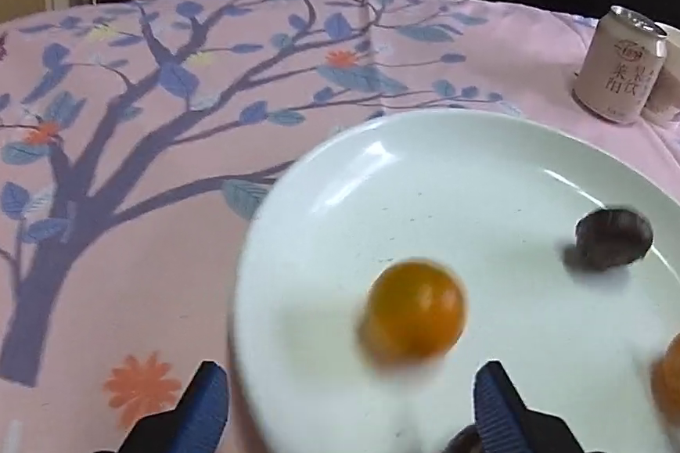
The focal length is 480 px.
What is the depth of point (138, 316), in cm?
19.2
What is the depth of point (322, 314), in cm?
19.3
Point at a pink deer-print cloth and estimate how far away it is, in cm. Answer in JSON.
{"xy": [15, 285], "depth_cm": 19.3}
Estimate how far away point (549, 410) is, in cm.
17.7
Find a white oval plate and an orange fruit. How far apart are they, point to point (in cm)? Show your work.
White oval plate: at (489, 197), depth ≈ 25.5 cm
Orange fruit: at (415, 306), depth ≈ 16.1 cm
Offset in the image plane ≈ 7.3 cm
Depth offset = 25.5 − 16.1 = 9.4 cm
Distance = √(offset in the image plane² + depth offset²) = √(7.3² + 9.4²) = 11.9 cm
